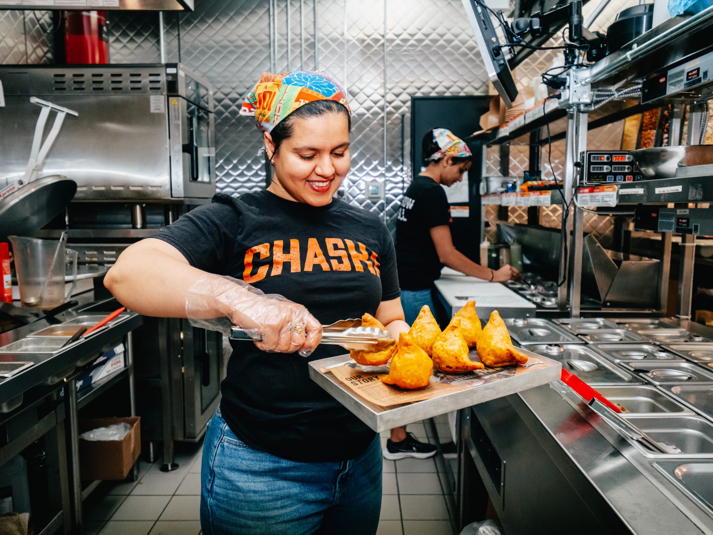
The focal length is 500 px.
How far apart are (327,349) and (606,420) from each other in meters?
0.78

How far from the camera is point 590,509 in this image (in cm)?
109

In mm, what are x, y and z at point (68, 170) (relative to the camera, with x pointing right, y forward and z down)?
(-1918, 3323, -647)

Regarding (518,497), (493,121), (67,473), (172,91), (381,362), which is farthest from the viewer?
(493,121)

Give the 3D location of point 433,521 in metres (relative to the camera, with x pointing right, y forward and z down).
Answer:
(0.40, 2.62, 1.33)

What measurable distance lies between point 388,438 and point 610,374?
204 cm

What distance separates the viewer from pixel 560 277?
2.67 meters

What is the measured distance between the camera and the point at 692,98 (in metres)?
2.23

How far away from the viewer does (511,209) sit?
192 inches

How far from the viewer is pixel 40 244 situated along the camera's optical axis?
2.24 metres

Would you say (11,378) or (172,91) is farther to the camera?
(172,91)

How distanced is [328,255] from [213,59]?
3.88 m

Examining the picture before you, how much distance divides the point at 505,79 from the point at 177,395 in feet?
8.69

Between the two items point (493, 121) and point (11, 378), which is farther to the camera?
point (493, 121)

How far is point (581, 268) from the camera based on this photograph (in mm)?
2737

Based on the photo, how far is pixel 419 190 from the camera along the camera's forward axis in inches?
132

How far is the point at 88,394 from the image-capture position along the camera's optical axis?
2423 mm

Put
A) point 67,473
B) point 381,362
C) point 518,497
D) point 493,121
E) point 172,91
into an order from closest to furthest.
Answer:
point 381,362, point 518,497, point 67,473, point 172,91, point 493,121

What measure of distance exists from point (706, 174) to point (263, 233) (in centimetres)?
129

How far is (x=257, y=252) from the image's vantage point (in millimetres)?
1255

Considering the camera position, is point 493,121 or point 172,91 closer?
point 172,91

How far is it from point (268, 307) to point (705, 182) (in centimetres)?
132

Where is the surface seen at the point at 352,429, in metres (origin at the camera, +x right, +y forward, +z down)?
(-0.01, 1.30, 0.42)
